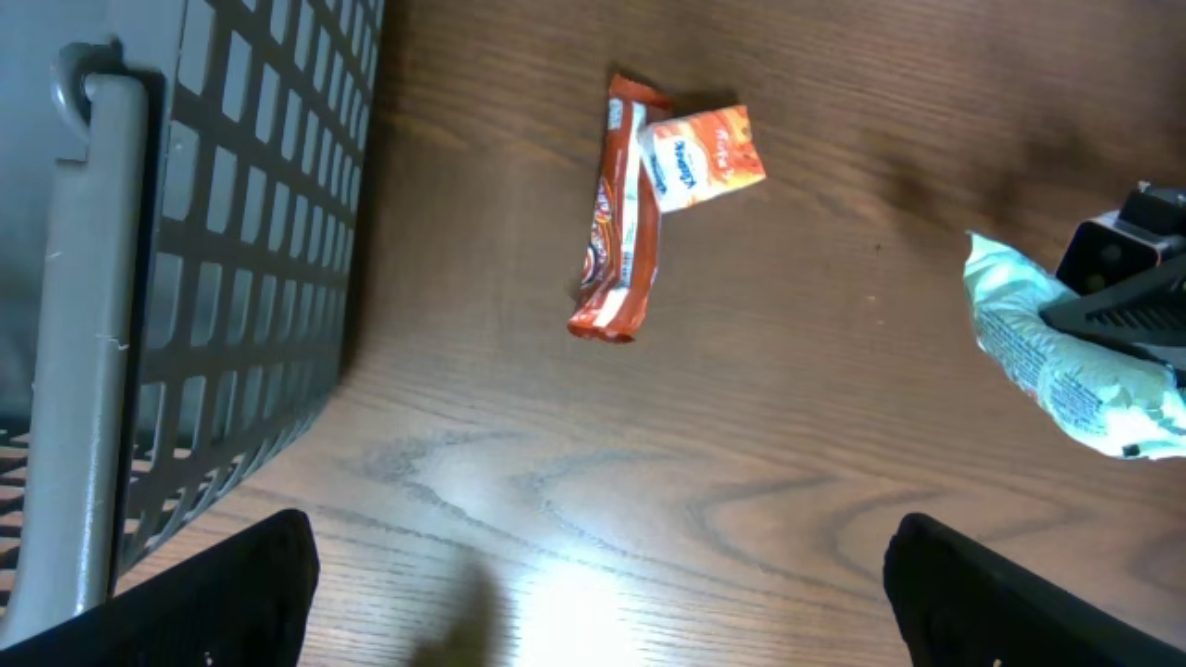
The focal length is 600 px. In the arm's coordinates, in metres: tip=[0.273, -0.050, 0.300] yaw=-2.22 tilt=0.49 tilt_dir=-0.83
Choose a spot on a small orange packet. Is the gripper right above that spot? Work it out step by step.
Small orange packet: pixel (623, 239)
Going straight down, the gripper lands at: (552, 395)
Error right in the image ≈ 0.043 m
Error up in the image ≈ 0.099 m
Image right, in the arm's axes = (cos(yaw), sin(yaw)) = (cos(-2.22), sin(-2.22)) = (-0.605, -0.797)
Image up, in the arm's axes = (-sin(yaw), cos(yaw)) = (0.797, -0.605)
Move = error right × image right + error up × image up = 0.043 × (-0.605, -0.797) + 0.099 × (0.797, -0.605) = (0.053, -0.094) m
New position = tip + move = (0.273, -0.050) + (0.053, -0.094) = (0.326, -0.144) m
Length of the move = √(0.053² + (-0.094)²) = 0.108 m
Lined up (within 0.02 m)? 0.108 ≥ 0.02, so no
